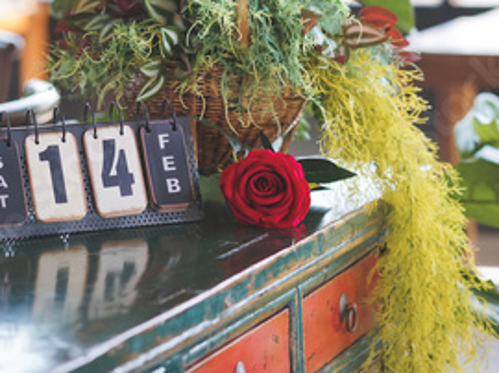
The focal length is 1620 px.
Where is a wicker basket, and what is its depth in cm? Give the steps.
Position in the image: (222, 117)
Endpoints: (121, 100), (294, 128)
Span in pixels = √((294 - 121)² + (128 - 100)²) = 175 px
Actual span ≈ 19.3 cm
Distance = focal length × actual span / span in pixels = 1620 × 19.3 / 175 = 178.7 cm
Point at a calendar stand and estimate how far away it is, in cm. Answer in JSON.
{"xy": [73, 178], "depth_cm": 165.7}
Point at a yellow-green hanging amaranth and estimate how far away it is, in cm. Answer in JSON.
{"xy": [409, 272], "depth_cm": 184.0}
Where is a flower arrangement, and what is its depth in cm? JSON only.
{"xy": [268, 189], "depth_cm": 169.2}
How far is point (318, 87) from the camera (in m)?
1.799
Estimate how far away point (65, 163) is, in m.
1.654
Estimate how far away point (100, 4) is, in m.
1.797
